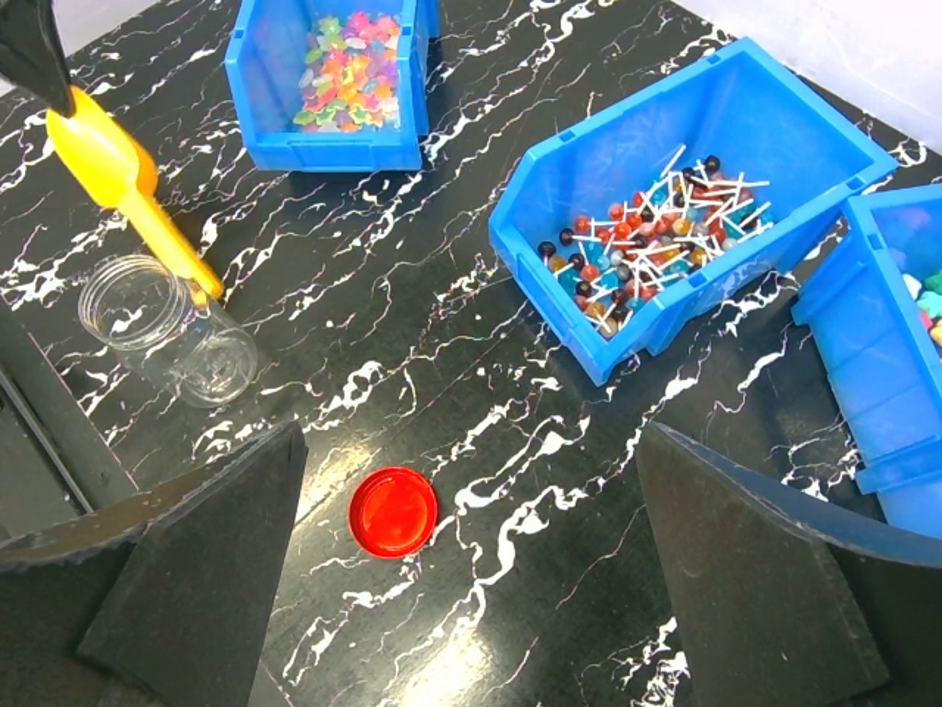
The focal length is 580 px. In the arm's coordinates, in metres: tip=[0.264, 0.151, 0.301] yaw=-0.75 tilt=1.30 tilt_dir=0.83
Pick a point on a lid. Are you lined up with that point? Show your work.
Lid: at (393, 507)
Going straight down, the gripper lands at: (492, 555)
Offset right in the picture ≈ -0.072 m
Offset up in the picture ≈ 0.034 m
Picture right, in the arm's axes = (cos(yaw), sin(yaw)) = (cos(-0.75), sin(-0.75)) = (0.732, -0.682)
Picture up, in the arm's axes = (-sin(yaw), cos(yaw)) = (0.682, 0.732)
Move = offset right · picture right + offset up · picture up = -0.072 · (0.732, -0.682) + 0.034 · (0.682, 0.732) = (-0.030, 0.074) m
New position = tip + move = (0.264, 0.151) + (-0.030, 0.074) = (0.234, 0.225) m
Distance to move = √((-0.030)² + 0.074²) = 0.080 m
Lined up (within 0.02 m)? 0.080 ≥ 0.02, so no
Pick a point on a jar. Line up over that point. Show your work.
Jar: at (162, 324)
Going straight down, the gripper lands at: (492, 555)
Offset right in the picture ≈ -0.201 m
Offset up in the picture ≈ 0.127 m
Picture right, in the arm's axes = (cos(yaw), sin(yaw)) = (cos(-0.75), sin(-0.75)) = (0.732, -0.682)
Picture up, in the arm's axes = (-sin(yaw), cos(yaw)) = (0.682, 0.732)
Move = offset right · picture right + offset up · picture up = -0.201 · (0.732, -0.682) + 0.127 · (0.682, 0.732) = (-0.061, 0.230) m
New position = tip + move = (0.264, 0.151) + (-0.061, 0.230) = (0.203, 0.381) m
Distance to move = √((-0.061)² + 0.230²) = 0.238 m
Already lined up (within 0.02 m)? 0.238 ≥ 0.02, so no
